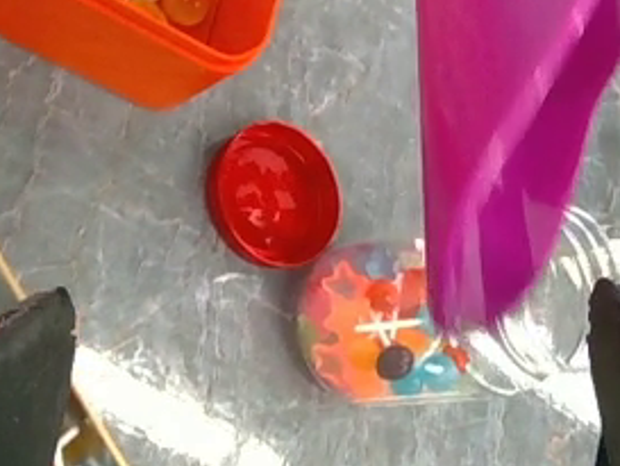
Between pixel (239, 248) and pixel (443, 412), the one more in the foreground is pixel (239, 248).
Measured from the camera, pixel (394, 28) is 47 cm away.
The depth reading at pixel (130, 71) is 34 cm.
